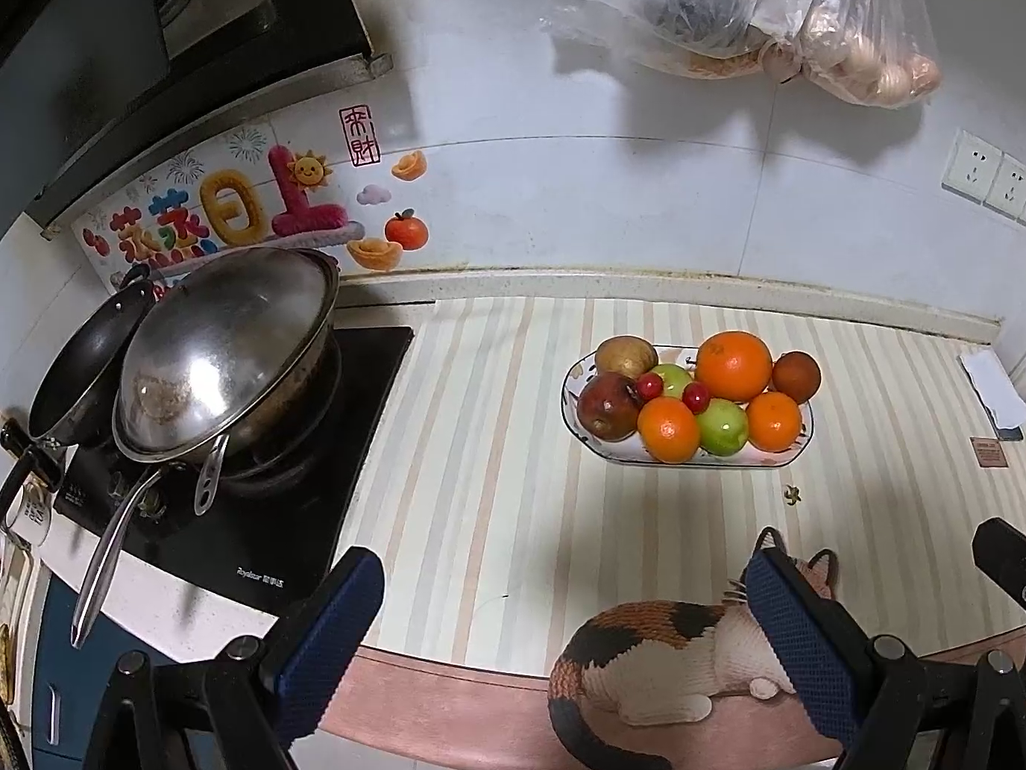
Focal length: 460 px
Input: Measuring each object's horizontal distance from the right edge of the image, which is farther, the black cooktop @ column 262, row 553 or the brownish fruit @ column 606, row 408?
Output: the black cooktop
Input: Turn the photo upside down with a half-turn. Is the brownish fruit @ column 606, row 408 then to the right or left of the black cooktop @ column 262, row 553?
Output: left
